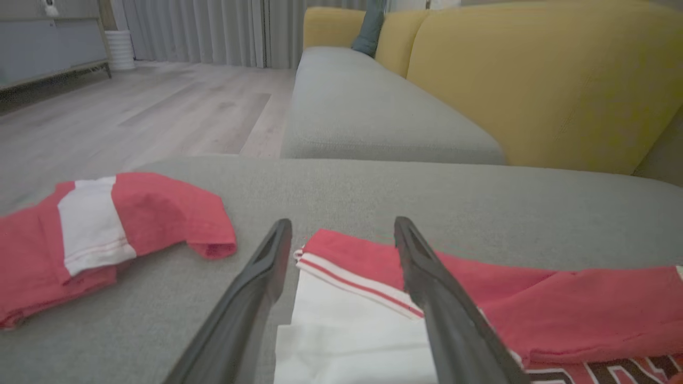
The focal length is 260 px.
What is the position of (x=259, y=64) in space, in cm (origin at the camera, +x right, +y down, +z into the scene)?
(-104.5, -178.0, 328.0)

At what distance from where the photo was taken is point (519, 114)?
663 mm

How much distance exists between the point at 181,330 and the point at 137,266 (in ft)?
0.264

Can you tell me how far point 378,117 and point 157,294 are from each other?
1.966ft

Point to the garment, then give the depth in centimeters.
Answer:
[560, 309], 18.4 centimeters

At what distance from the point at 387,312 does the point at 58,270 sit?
0.231 meters

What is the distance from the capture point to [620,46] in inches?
18.59

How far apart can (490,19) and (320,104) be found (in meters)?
0.628

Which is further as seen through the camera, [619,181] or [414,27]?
[414,27]

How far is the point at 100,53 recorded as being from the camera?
213.0 centimetres

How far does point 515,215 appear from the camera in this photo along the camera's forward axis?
1.007 ft

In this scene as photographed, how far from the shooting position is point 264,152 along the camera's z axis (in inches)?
50.24

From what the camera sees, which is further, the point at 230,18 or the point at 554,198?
the point at 230,18

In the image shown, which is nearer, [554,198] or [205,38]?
[554,198]

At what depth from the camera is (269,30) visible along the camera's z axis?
3147 mm

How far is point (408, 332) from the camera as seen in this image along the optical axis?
0.168 metres

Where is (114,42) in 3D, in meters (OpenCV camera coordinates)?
(-2.169, -1.548, 2.363)

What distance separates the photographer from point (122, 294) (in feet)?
0.634
